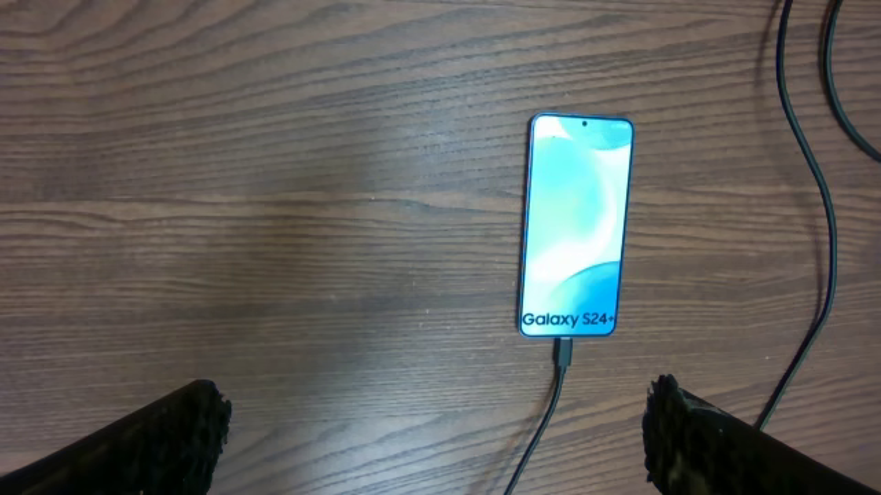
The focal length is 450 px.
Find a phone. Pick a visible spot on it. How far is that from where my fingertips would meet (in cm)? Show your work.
Where the fingertips would meet: at (437, 406), depth: about 9.5 cm
Phone: at (580, 145), depth: about 30.8 cm
Forward = object depth - fingertip depth = 30.8 - 9.5 = 21.3 cm
Right of the fingertips: about 9.6 cm
Down from the fingertips: about -10.5 cm
Total distance = sqrt(forward^2 + right^2 + down^2) = sqrt(21.3^2 + 9.6^2 + (-10.5)^2) = 25.6 cm
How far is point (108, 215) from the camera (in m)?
0.277
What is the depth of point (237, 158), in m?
0.283
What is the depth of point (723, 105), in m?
0.329
